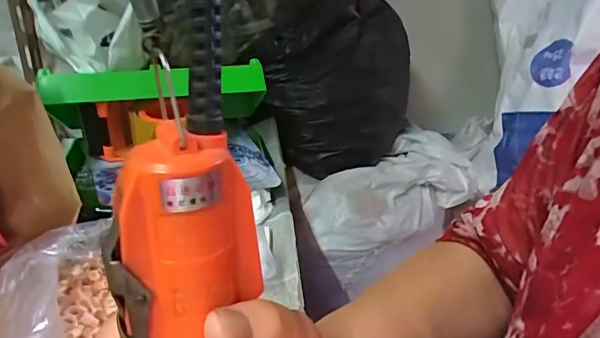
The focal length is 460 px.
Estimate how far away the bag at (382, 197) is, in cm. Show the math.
Edge pixels: (317, 241), (496, 170)
Real size ≈ 29.3 cm
Size in the image = √((496 − 317)² + (241 − 170)²) = 193 px
Distance = focal length × real size ÷ size in the image = 460 × 29.3 ÷ 193 = 69.8 cm
